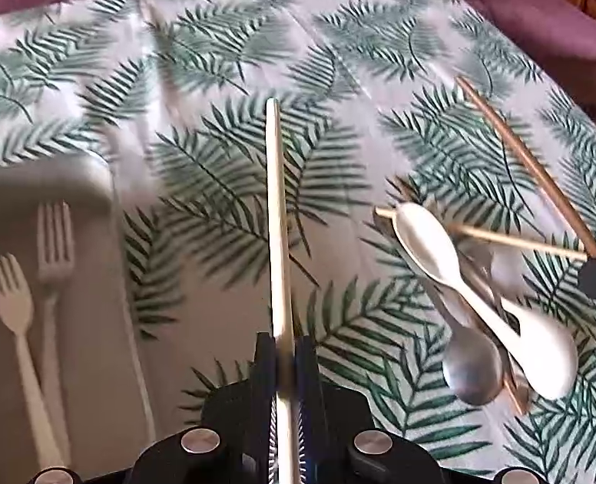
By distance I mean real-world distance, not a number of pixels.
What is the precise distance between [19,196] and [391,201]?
0.899 feet

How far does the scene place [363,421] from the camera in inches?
3.54

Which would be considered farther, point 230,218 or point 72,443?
point 230,218

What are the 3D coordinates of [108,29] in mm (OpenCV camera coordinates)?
(-221, -249, 482)

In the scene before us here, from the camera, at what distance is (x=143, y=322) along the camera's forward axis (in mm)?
276

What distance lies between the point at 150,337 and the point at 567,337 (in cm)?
26.9

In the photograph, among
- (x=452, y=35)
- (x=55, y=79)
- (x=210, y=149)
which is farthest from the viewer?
(x=452, y=35)

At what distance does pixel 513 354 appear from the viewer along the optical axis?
27.9 cm

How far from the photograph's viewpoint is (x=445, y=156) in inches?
15.94

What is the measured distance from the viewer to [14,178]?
10.74 inches

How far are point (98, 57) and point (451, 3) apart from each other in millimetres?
527

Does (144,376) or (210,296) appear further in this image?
(210,296)

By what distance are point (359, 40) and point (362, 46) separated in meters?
0.016

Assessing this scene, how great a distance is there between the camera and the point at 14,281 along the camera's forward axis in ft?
0.854

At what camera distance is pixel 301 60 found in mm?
473

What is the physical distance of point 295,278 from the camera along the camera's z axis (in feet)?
1.015

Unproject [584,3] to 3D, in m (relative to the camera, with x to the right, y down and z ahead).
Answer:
(0.864, -0.708, 1.094)

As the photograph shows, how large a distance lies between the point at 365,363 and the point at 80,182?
8.59 inches

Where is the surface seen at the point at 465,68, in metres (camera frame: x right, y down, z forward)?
(0.202, -0.206, 0.513)

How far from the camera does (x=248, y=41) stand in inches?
19.21

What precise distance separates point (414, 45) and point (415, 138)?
0.187 metres

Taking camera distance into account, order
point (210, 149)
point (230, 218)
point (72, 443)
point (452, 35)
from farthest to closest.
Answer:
point (452, 35), point (210, 149), point (230, 218), point (72, 443)

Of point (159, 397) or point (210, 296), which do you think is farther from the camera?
point (210, 296)
